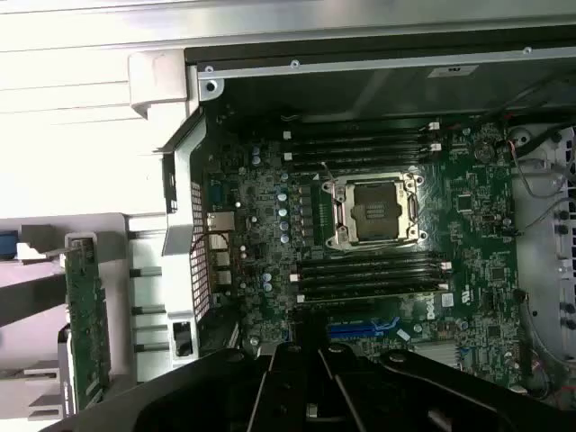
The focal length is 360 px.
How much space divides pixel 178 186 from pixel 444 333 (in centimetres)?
29.7

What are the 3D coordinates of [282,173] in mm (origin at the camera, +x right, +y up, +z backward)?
(-5, 47, -352)

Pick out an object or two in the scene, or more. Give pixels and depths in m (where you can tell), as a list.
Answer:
- grey plastic parts holder (46, 301): 0.328 m
- green motherboard (476, 261): 0.357 m
- perforated grey case wall (201, 244)

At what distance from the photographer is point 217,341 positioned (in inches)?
10.26

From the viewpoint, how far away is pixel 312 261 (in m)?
0.350

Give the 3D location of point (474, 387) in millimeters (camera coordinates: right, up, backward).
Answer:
(46, -41, -86)

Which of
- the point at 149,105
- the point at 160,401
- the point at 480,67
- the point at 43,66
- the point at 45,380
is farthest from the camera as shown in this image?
the point at 43,66

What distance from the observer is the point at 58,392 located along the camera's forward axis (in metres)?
0.358

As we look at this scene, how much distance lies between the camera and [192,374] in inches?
3.63

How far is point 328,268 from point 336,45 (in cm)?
20.9

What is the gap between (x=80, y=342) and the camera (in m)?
0.297

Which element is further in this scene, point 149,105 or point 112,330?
point 112,330

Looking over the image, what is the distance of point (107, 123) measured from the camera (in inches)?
14.56

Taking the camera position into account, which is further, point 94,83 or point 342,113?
point 94,83

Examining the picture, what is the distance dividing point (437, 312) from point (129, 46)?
1.384 ft

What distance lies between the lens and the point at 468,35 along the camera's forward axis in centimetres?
20.9

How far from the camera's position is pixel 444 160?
1.165 ft

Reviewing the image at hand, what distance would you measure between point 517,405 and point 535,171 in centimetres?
37.0
